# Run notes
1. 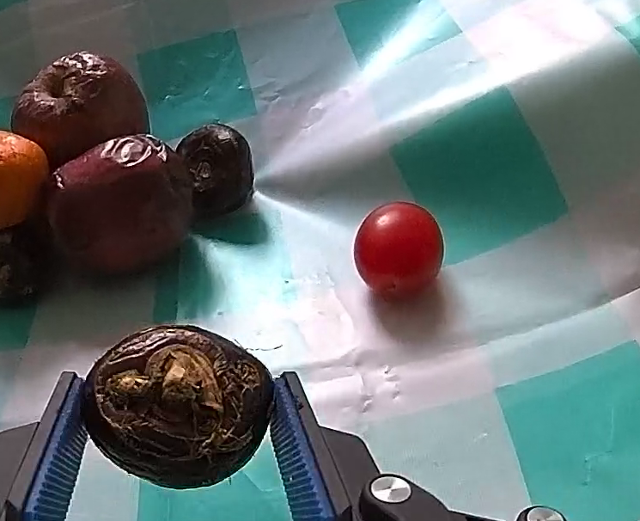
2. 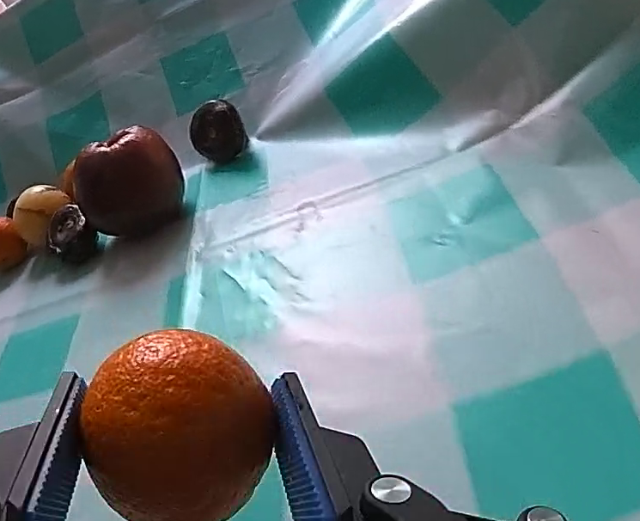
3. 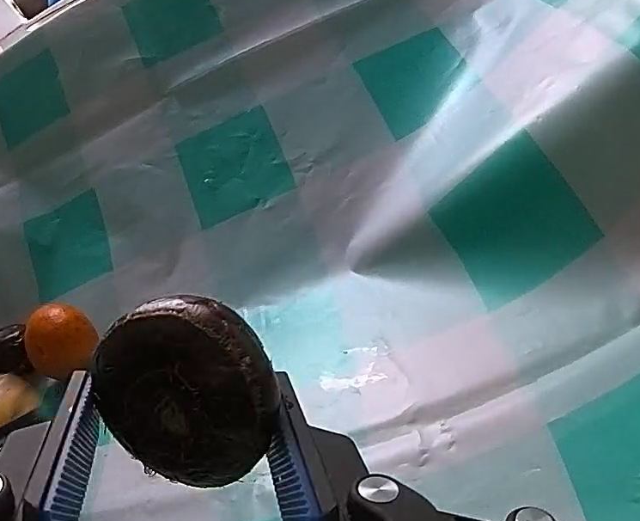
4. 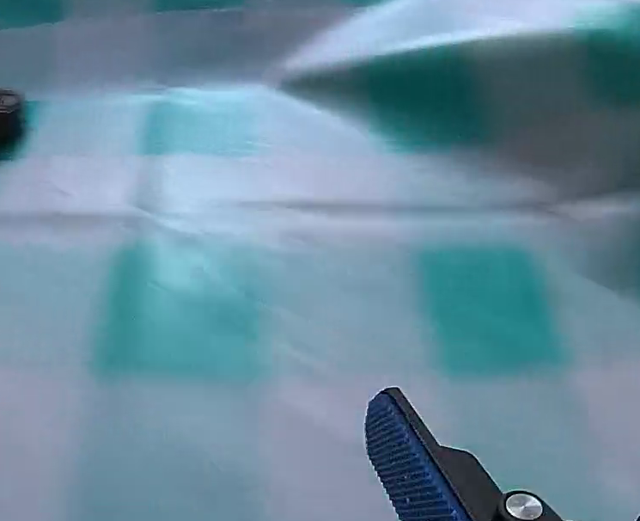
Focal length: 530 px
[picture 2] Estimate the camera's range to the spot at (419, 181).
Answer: About 25.4 centimeters.
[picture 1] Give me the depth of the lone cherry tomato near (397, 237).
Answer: It's about 17.8 centimeters away.
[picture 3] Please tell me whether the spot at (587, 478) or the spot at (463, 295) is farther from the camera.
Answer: The spot at (463, 295).
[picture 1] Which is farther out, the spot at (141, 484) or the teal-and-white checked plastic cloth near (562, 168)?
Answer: It's the teal-and-white checked plastic cloth near (562, 168).
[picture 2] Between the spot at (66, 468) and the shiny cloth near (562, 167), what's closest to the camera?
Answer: The spot at (66, 468) is nearer the lens.
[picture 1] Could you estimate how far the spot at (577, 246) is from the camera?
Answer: About 18.5 centimeters from the camera.
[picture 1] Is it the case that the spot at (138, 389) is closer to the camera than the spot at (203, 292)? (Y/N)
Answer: Y
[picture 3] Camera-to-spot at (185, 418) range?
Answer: I'd estimate 10.2 centimeters.
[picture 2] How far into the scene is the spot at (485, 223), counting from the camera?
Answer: About 21.9 centimeters from the camera.
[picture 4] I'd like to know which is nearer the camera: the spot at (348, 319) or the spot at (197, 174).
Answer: Closer: the spot at (348, 319)
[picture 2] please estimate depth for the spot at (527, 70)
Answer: I'd say 24.6 centimeters.
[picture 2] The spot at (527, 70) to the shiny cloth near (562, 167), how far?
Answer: Roughly 5.7 centimeters.
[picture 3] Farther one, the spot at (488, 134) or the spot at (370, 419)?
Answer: I'd go with the spot at (488, 134).
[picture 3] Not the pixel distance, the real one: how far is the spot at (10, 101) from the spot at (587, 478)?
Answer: Looks like 38.0 centimeters.
